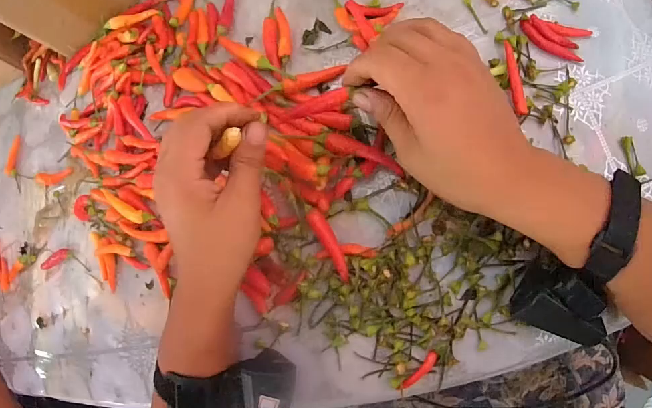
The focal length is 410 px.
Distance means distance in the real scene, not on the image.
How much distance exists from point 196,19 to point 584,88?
356mm

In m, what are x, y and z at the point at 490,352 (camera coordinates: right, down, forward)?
(0.116, 0.105, 0.258)

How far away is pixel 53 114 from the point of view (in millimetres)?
412

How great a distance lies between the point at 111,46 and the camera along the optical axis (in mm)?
366

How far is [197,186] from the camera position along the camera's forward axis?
9.05 inches

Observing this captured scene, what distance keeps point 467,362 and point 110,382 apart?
0.320 meters

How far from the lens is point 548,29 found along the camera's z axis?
0.268 meters

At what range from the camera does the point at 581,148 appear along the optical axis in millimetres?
261

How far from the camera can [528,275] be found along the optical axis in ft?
0.781

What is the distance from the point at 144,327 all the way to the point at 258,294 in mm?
120

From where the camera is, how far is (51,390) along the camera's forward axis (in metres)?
0.351

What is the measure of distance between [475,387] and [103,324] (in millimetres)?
421

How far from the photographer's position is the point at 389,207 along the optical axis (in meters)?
0.294

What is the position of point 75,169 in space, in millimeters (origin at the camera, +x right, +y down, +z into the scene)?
(-266, -31, 378)

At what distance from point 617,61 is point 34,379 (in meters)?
0.666

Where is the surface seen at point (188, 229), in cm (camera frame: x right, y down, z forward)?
(-8.1, 1.6, 23.6)

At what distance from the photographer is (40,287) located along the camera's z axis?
0.371 m
